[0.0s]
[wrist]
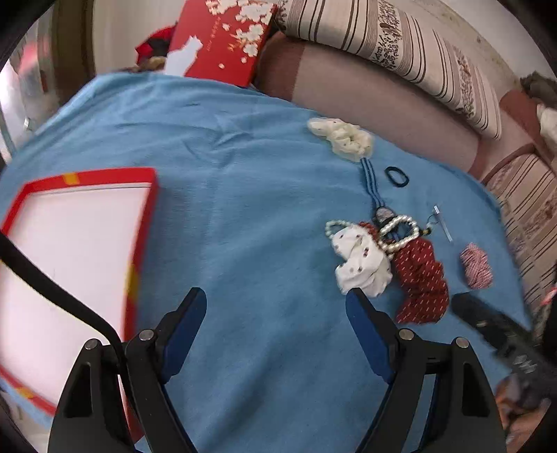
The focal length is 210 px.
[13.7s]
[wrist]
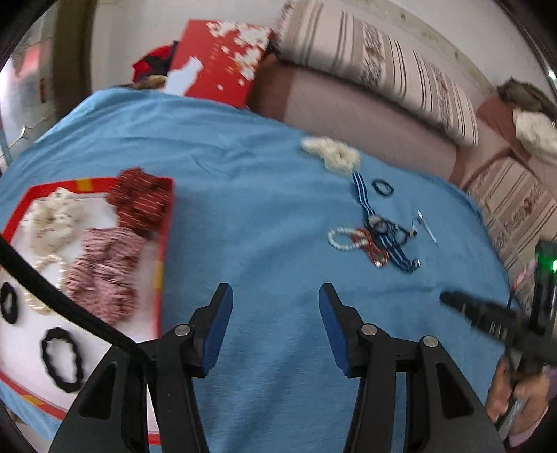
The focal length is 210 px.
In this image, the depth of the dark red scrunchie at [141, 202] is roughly 17.0 cm.
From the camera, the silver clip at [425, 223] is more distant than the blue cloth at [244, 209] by 10.6 cm.
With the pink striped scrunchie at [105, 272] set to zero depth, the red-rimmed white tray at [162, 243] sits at 4.1 cm.
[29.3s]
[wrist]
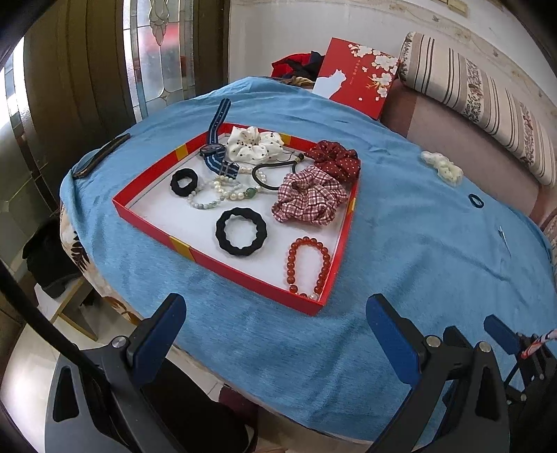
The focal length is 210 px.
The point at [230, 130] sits 35.8 cm from the camera.
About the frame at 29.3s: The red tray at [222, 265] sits 17.1 cm from the camera.
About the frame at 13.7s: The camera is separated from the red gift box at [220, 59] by 37.0 cm.
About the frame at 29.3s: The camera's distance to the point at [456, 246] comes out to 25.0 cm.
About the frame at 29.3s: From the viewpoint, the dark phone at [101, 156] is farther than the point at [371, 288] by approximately 11.3 cm.
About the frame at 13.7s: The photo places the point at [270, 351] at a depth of 15.9 cm.
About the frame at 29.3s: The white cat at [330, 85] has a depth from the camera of 53.3 cm.
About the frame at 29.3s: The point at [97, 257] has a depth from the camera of 19.4 cm.
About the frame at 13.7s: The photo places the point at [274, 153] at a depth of 36.3 cm.
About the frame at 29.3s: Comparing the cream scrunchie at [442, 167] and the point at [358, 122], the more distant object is the point at [358, 122].
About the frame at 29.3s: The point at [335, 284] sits 19.8 cm from the camera.
